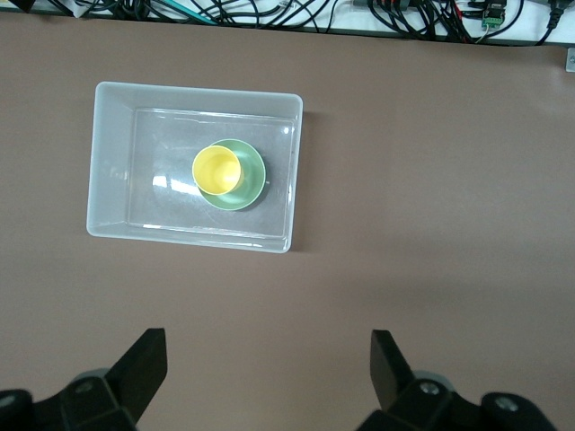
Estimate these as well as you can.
**Question:** How much up-down offset separates the yellow cup from the TCP's approach line in the tool frame? [metres] No need to be exact.
**Answer:** up: 0.11

**Question:** What distance along the pointing axis separates the jaws from the yellow cup? [metres] No need to be exact. Digits only.
**Answer:** 0.42

**Question:** How big is the sideways gap from the hand to the yellow cup, and which way? [metres] No need to be exact.
**Answer:** left: 0.11

